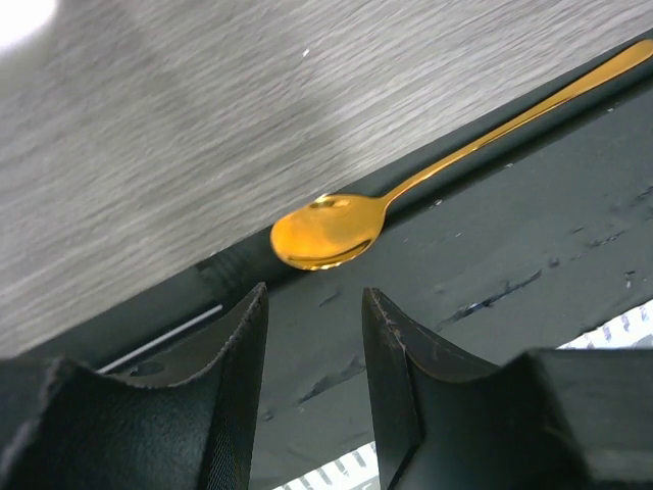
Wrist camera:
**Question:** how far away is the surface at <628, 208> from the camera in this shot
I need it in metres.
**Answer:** 0.199 metres

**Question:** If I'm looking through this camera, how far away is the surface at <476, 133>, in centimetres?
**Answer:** 18.6 centimetres

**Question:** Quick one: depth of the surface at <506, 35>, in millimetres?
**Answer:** 172 millimetres

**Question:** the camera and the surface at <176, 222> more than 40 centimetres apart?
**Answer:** Nope

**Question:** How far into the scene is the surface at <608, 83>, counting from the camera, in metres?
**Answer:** 0.187 metres

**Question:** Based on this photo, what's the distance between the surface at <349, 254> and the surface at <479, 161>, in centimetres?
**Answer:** 7.6 centimetres

